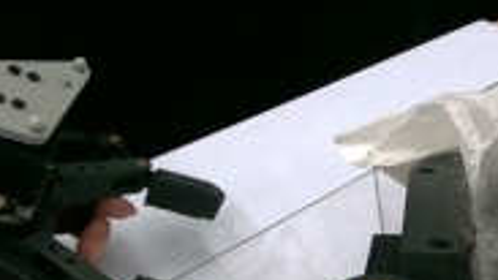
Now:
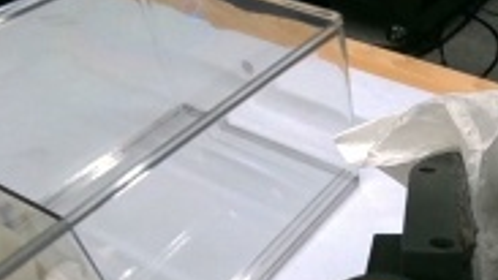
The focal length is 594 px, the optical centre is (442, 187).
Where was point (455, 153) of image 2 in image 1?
moved
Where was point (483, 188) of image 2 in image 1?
moved
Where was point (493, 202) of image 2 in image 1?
moved
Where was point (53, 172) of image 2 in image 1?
out of view
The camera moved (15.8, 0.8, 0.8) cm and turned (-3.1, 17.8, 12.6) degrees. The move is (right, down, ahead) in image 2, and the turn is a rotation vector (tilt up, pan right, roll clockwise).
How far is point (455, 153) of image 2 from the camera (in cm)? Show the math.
Match in image 1: it moved, so can't triangulate
Depth ≈ 11.1 cm
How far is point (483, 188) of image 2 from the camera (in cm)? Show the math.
Match in image 1: it moved, so can't triangulate
Depth ≈ 10.8 cm
